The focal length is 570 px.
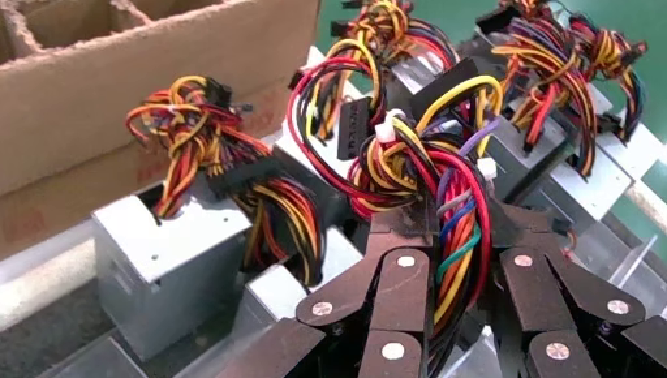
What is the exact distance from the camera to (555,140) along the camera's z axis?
518mm

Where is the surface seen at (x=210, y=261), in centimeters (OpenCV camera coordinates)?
(-8.3, 5.0, 41.1)

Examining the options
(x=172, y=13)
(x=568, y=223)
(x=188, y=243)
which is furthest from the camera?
(x=172, y=13)

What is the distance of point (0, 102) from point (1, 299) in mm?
147

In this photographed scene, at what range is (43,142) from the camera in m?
0.52

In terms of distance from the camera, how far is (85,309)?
500 mm

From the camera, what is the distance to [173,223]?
0.40 meters

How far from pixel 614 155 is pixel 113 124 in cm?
47.4

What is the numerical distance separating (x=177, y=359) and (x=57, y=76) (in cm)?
24.5

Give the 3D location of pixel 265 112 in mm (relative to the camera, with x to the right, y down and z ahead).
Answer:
(-78, -91, 696)

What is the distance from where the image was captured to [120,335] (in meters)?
0.49

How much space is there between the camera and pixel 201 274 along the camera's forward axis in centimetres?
42.2

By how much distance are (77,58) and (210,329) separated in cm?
24.5

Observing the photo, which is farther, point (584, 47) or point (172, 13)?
point (172, 13)

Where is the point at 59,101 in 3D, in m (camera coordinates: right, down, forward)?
(-0.221, -0.072, 0.498)

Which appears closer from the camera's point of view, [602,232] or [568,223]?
[568,223]

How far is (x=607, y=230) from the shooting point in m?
0.65

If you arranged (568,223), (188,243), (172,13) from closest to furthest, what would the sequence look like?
(188,243), (568,223), (172,13)

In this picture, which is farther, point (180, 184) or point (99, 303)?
point (99, 303)

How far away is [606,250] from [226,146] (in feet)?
1.52

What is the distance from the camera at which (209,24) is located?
0.54m

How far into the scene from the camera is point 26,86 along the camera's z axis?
1.541 feet

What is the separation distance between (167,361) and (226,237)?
0.501ft
